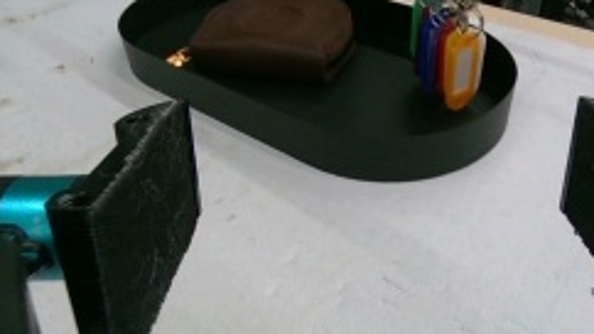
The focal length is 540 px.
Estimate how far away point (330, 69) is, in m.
0.358
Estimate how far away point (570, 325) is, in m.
0.213
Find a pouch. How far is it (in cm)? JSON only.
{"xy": [268, 35], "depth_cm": 36.1}
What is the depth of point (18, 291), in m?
0.061
